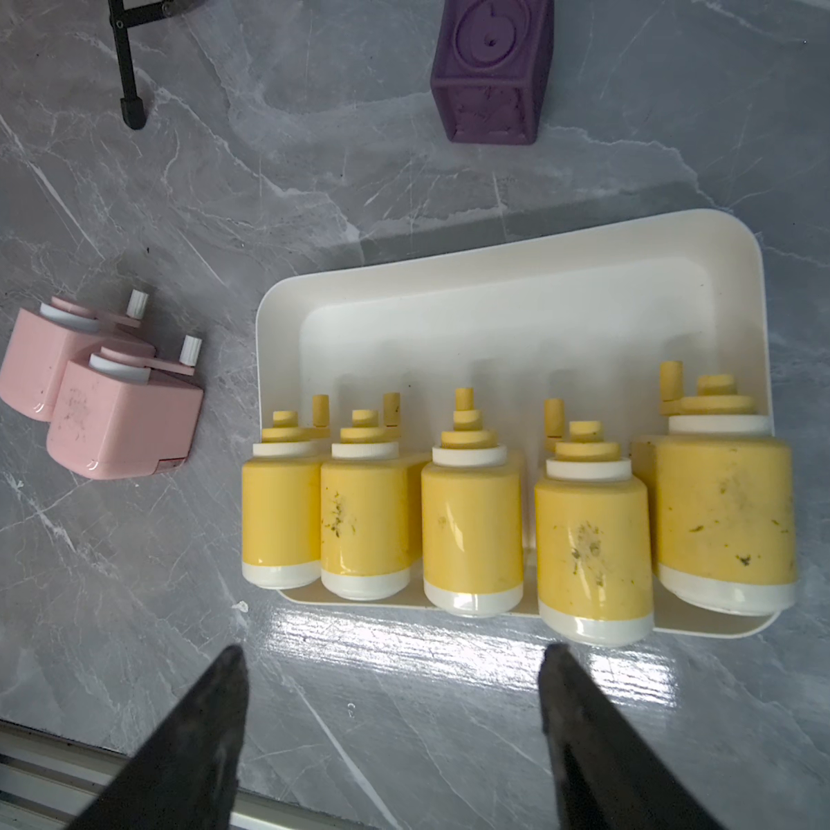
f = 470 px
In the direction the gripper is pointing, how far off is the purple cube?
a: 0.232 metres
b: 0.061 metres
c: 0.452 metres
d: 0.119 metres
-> a
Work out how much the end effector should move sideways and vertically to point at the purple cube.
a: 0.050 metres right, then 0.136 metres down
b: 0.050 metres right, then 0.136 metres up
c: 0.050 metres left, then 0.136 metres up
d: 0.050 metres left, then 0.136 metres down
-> b
